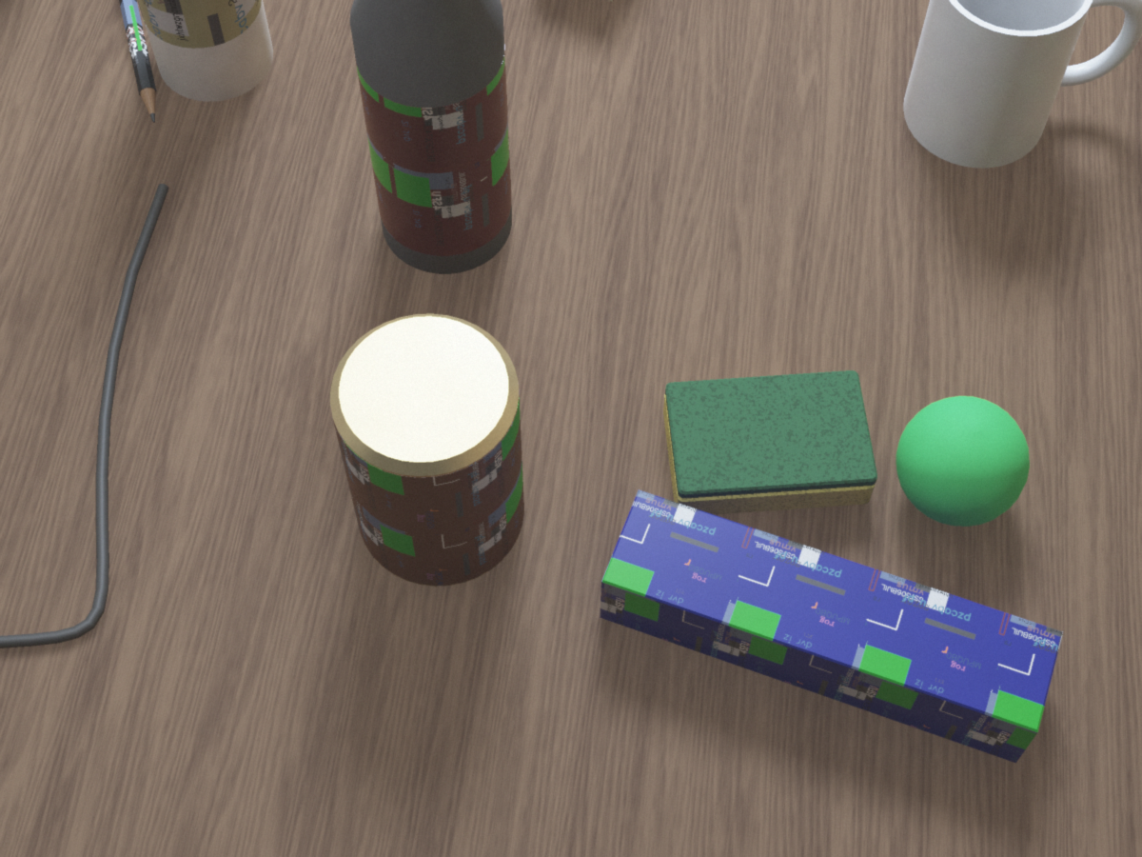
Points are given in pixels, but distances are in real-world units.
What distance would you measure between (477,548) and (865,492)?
0.174 meters

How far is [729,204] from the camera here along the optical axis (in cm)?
84.5

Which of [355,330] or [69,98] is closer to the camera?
[355,330]

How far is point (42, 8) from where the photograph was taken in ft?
2.978

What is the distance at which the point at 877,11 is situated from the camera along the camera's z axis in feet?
2.979

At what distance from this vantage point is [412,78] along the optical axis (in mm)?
702

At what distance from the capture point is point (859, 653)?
0.686 meters

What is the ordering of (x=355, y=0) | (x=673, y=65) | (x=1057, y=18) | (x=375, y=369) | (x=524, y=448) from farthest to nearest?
(x=673, y=65) > (x=1057, y=18) > (x=524, y=448) > (x=355, y=0) > (x=375, y=369)

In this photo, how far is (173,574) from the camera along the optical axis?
2.445 ft

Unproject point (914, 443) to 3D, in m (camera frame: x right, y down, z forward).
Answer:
(0.147, 0.006, 0.728)

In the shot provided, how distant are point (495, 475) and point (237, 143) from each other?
11.23 inches

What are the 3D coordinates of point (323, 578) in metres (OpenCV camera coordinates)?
(-0.108, 0.066, 0.745)

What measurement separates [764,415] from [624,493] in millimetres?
72

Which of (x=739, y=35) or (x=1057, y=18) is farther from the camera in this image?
(x=739, y=35)

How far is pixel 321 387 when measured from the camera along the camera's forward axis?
79.3 centimetres

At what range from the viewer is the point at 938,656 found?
0.686 m

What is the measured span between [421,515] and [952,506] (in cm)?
22.6
